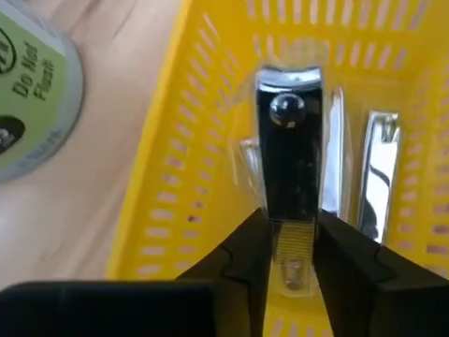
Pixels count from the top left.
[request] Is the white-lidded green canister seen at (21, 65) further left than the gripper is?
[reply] yes
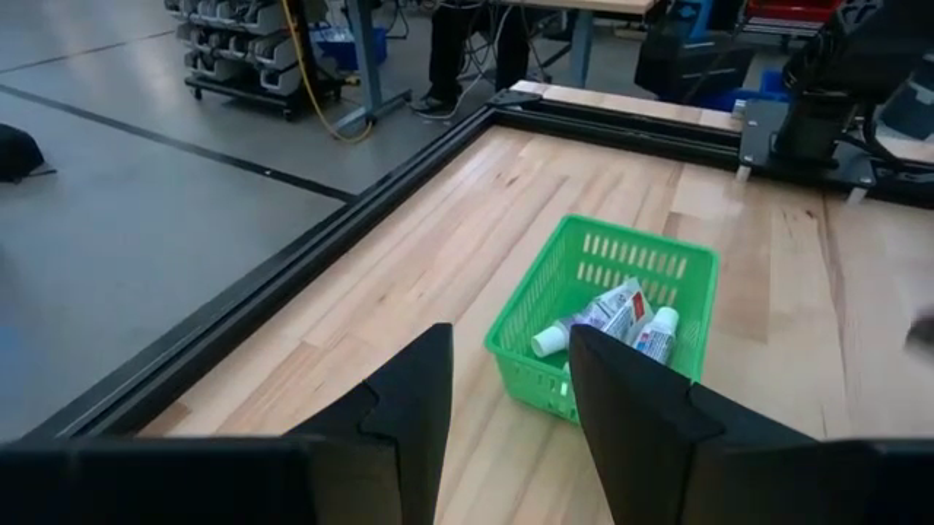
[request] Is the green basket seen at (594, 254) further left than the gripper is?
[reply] no
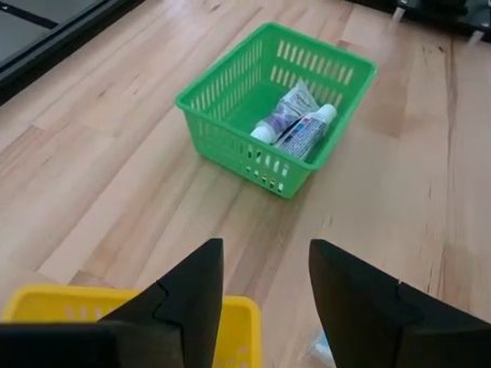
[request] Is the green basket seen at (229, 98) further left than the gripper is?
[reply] yes
